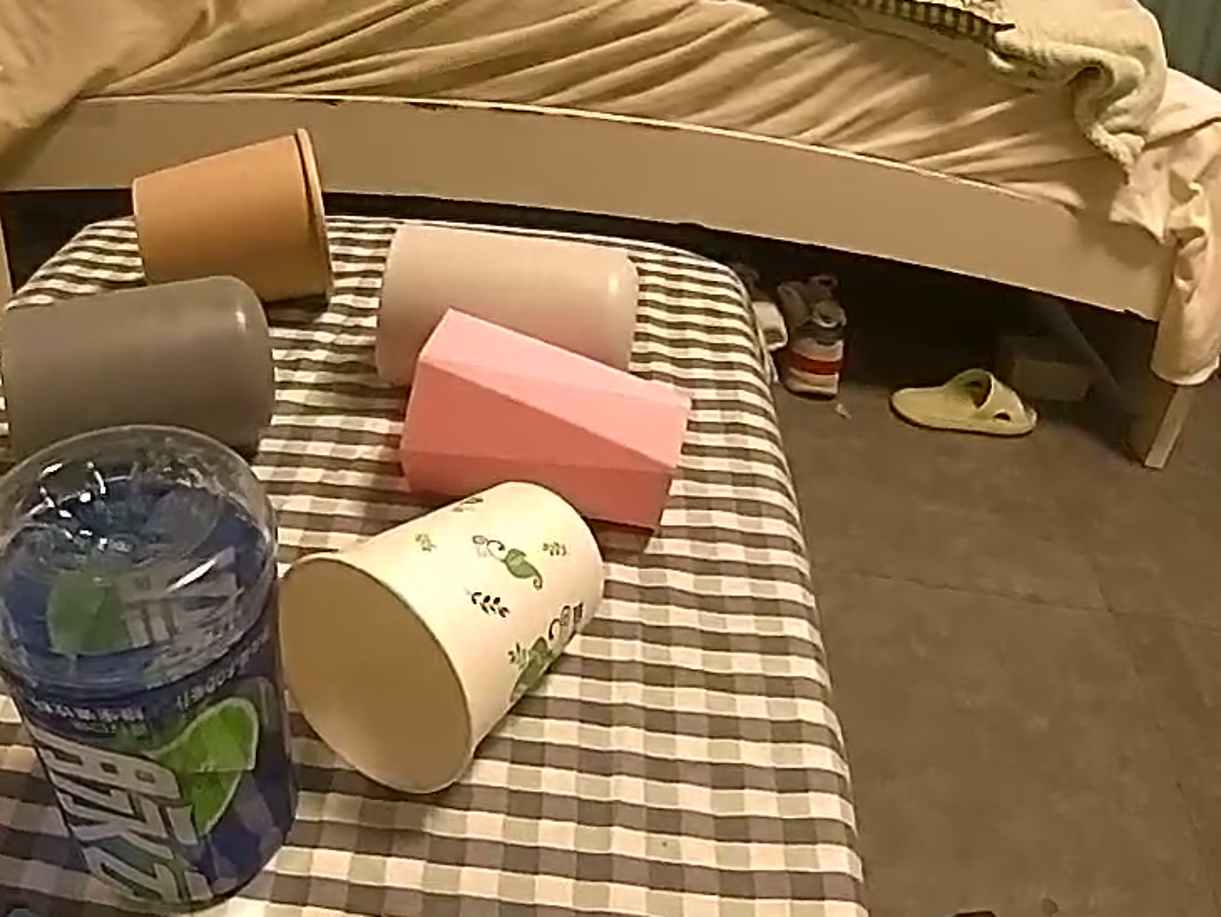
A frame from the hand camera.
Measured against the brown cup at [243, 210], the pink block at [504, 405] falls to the right in the image.
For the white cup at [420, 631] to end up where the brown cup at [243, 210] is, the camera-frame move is 9.7 centimetres left, 19.2 centimetres up and 19.1 centimetres forward.
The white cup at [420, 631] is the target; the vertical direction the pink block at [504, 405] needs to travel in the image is down.
